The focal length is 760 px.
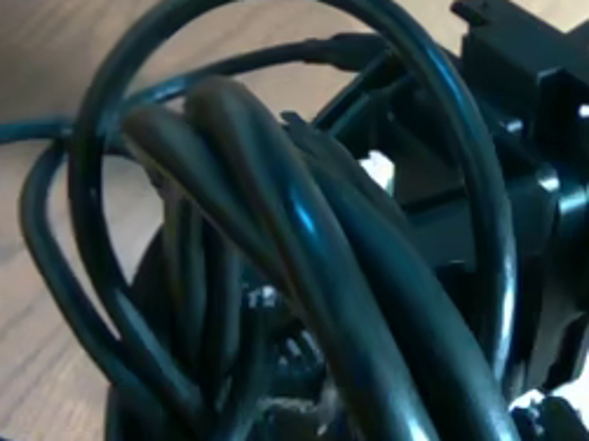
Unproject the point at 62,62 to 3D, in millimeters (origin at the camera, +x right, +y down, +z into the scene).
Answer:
(-146, -104, 534)

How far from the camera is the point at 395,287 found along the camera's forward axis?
3.32 inches

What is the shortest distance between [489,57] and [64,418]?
328 mm

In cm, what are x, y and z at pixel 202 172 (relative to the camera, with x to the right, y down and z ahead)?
(-1.0, -0.6, 9.5)

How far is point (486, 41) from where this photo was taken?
178mm

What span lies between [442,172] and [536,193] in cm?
2.1

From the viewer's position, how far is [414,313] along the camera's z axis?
8.3 centimetres

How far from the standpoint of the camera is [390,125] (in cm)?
18.7

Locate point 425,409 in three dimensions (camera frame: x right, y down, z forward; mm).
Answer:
(14, 20, 79)

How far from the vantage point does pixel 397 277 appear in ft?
0.278

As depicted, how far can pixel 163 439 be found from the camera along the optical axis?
14.8 cm

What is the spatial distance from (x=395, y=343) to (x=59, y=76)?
0.484 metres

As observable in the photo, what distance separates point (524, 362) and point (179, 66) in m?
0.487

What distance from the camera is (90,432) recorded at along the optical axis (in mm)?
436

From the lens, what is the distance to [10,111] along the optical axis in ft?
1.592

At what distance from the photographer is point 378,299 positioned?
0.279 feet

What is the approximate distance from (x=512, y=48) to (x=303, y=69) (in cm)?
62.3
